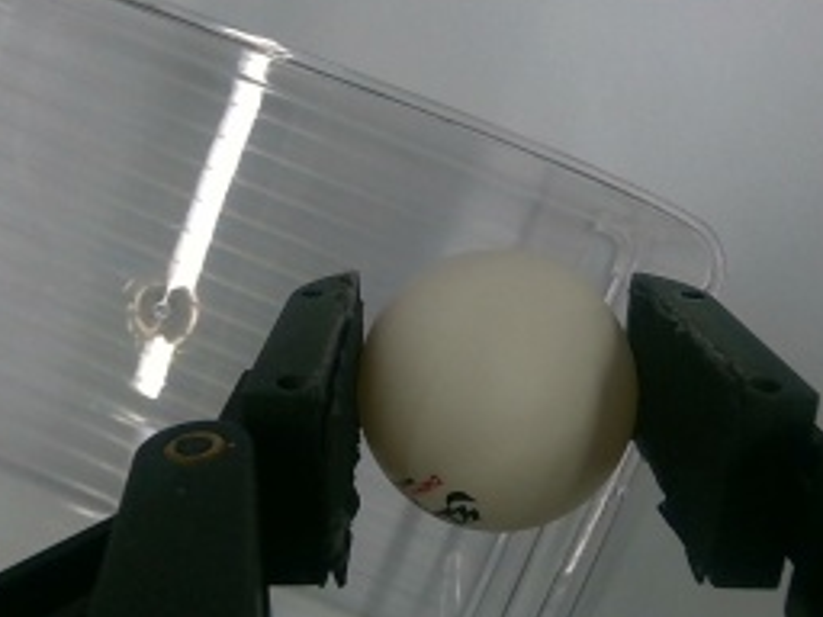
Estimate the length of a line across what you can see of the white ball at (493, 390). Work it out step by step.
Physical size ≈ 3.6 cm
Endpoints: (361, 390), (634, 390)
Size in the image = 634 - 361 = 273 px
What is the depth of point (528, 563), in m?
0.222
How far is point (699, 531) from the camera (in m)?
0.078
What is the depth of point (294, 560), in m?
0.074
